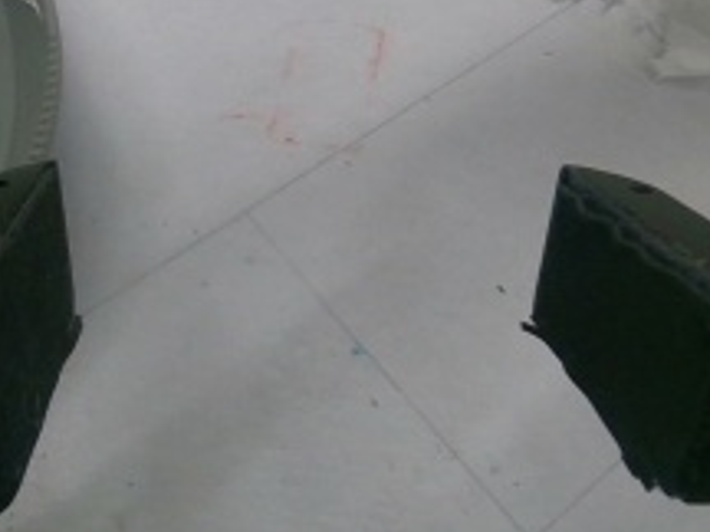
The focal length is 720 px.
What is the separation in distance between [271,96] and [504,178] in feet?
0.205

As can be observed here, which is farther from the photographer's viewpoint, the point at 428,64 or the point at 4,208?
the point at 428,64

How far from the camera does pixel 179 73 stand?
0.187 m

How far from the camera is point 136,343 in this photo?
0.494 ft

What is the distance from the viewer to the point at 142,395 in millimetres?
145

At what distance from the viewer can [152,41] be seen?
0.626 ft

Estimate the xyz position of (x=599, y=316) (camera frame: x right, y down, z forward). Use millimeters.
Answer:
(32, 7, 99)

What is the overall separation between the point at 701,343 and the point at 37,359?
80mm

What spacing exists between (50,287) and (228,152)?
0.282ft

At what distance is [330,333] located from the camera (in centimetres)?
15.7

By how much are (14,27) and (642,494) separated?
18.8cm

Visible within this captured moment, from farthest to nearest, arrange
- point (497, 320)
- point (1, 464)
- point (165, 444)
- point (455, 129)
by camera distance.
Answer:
point (455, 129)
point (497, 320)
point (165, 444)
point (1, 464)

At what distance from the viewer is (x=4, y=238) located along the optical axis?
8.2cm

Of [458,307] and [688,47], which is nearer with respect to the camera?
[458,307]

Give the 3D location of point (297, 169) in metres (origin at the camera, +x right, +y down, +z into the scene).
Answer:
(-0.015, -0.024, 0.176)

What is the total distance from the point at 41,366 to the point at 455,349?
92 mm

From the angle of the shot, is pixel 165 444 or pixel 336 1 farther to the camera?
pixel 336 1

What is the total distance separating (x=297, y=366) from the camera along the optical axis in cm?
15.3

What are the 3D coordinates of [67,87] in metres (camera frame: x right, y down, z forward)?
(-0.076, -0.047, 0.181)

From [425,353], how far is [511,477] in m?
0.030

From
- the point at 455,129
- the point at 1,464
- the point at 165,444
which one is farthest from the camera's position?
the point at 455,129

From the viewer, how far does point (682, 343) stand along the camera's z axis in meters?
0.085

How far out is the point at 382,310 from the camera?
0.528 feet
